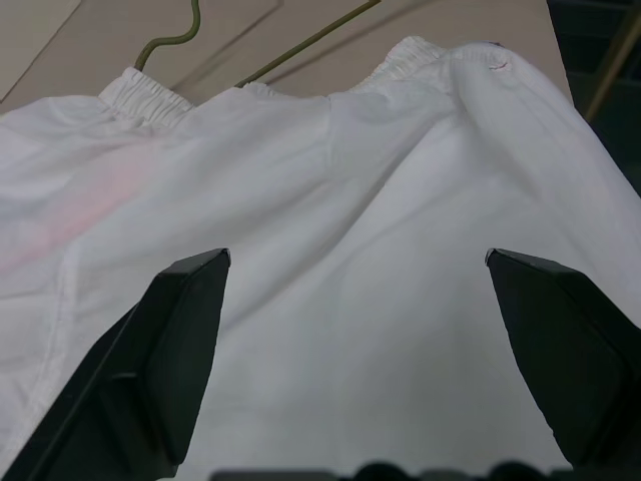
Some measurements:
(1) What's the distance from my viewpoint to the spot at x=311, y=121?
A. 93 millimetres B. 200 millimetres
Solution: B
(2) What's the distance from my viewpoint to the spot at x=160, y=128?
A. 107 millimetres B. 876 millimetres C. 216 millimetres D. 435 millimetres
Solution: C
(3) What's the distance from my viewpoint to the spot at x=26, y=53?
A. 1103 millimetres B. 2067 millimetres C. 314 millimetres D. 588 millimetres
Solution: C
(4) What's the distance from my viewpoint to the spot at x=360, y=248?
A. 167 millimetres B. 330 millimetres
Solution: A
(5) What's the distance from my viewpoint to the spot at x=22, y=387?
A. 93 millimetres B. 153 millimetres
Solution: B
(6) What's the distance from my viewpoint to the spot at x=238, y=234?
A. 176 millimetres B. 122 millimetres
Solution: A
